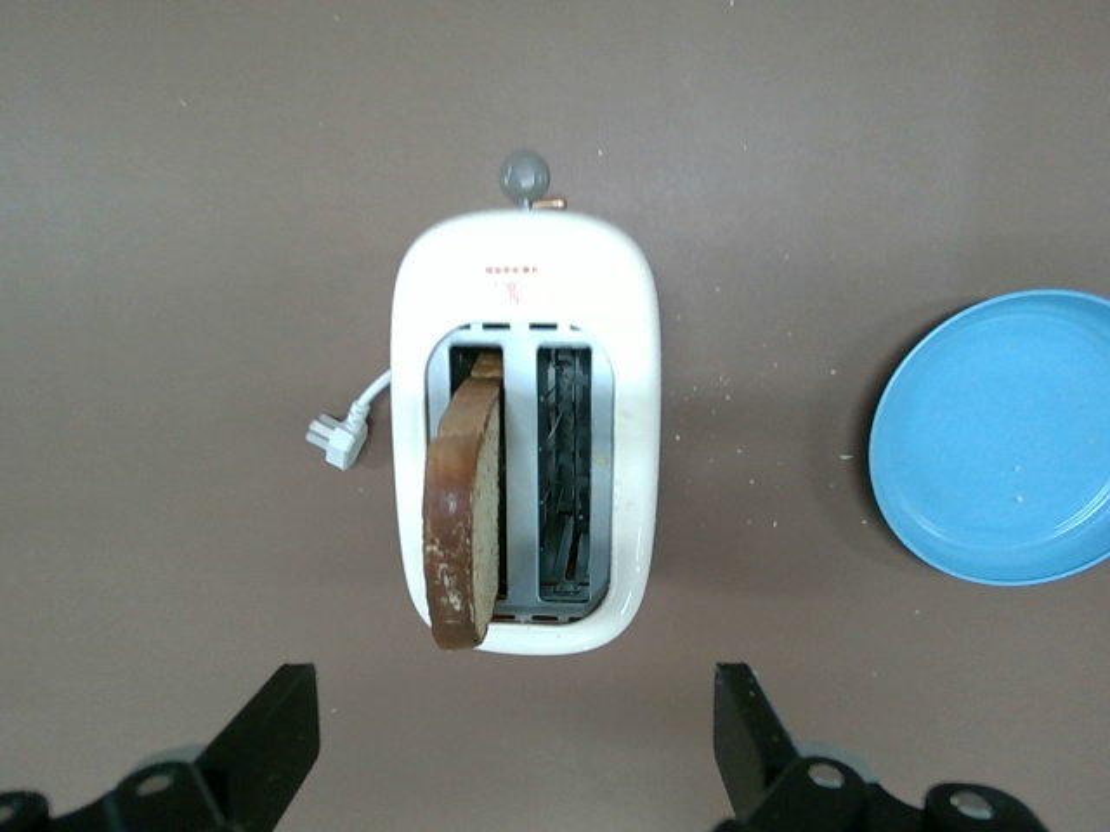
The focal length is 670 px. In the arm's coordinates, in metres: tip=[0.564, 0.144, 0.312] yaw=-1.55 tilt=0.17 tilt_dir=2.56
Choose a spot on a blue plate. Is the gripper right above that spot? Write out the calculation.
Blue plate: at (992, 416)
Going straight down, the gripper lands at: (574, 467)
Gap right in the picture ≈ 0.273 m
Gap up in the picture ≈ -0.007 m (as if seen from straight overhead; perspective puts the point's pixel above the landing spot)
Picture right, in the arm's axes = (cos(yaw), sin(yaw)) = (cos(-1.55), sin(-1.55)) = (0.021, -1.000)
Picture up, in the arm's axes = (-sin(yaw), cos(yaw)) = (1.000, 0.021)
Move = gap right × picture right + gap up × picture up = 0.273 × (0.021, -1.000) + (-0.007) × (1.000, 0.021) = (-0.001, -0.273) m
Goal = tip + move = (0.564, 0.144) + (-0.001, -0.273) = (0.563, -0.129) m
Distance to move = √((-0.001)² + (-0.273)²) = 0.273 m
Lined up (within 0.02 m)? 0.273 ≥ 0.02, so no
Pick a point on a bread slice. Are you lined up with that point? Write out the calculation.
Bread slice: at (463, 455)
Going straight down, the gripper lands at: (574, 467)
Gap right in the picture ≈ -0.036 m
Gap up in the picture ≈ 0.027 m
Picture right, in the arm's axes = (cos(yaw), sin(yaw)) = (cos(-1.55), sin(-1.55)) = (0.021, -1.000)
Picture up, in the arm's axes = (-sin(yaw), cos(yaw)) = (1.000, 0.021)
Move = gap right × picture right + gap up × picture up = -0.036 × (0.021, -1.000) + 0.027 × (1.000, 0.021) = (0.026, 0.037) m
Goal = tip + move = (0.564, 0.144) + (0.026, 0.037) = (0.590, 0.181) m
Distance to move = √(0.026² + 0.037²) = 0.045 m
Lined up (within 0.02 m)? 0.045 ≥ 0.02, so no
